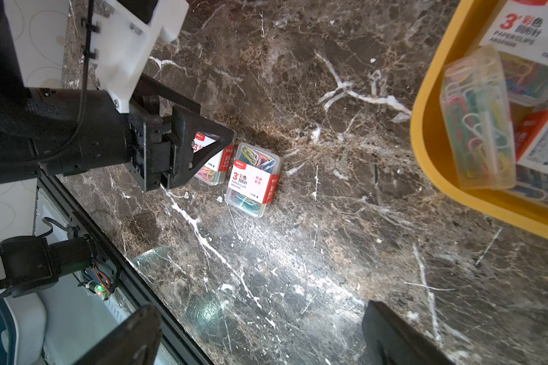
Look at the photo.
Measure the sideways offset of the yellow box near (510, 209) from the jaws.
(A) 136 mm to the right (B) 136 mm to the left
Answer:
A
If the gripper moves 20 mm in the direction it points, is it still short of the yellow box, or not?
(A) No (B) Yes
Answer:
B
